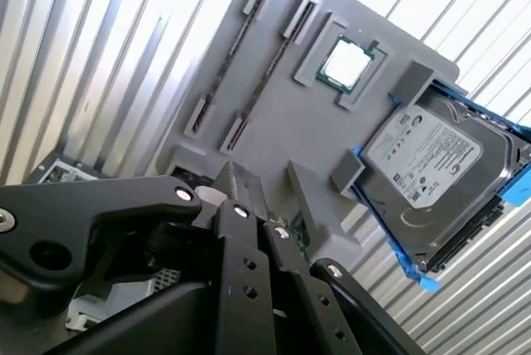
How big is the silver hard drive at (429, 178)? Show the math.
Actual size ≈ 10.2 cm
Endpoints: (382, 222), (493, 121)
Size in pixels = sqrt((493 - 382)^2 + (222 - 121)^2) = 150 px
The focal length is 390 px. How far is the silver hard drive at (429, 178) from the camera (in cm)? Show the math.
Depth = focal length * actual size / size in pixels = 390 * 10.2 / 150 = 26.5 cm
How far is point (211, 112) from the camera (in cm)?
33.2
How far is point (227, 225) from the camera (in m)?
0.11
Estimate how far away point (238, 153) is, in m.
0.37
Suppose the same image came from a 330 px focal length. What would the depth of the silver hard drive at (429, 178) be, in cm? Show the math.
Depth = focal length * actual size / size in pixels = 330 * 10.2 / 150 = 22.4 cm
